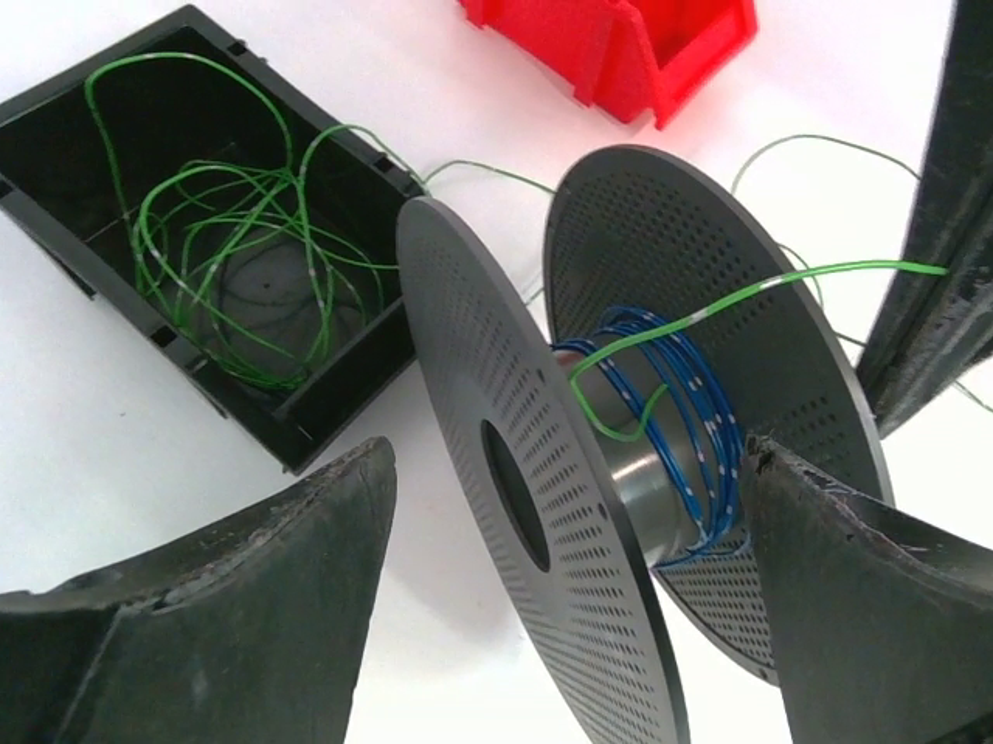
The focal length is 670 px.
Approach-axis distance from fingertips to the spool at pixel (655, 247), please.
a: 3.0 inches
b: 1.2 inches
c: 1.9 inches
a

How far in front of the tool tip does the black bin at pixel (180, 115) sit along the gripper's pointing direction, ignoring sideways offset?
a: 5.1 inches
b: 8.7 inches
b

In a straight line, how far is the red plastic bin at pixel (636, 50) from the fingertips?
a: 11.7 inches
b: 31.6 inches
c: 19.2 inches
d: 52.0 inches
a

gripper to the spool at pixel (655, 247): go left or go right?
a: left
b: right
b

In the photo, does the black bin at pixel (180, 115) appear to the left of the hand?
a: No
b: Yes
b

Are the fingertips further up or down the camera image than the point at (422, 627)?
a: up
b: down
a

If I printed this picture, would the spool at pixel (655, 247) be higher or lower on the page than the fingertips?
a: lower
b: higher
b

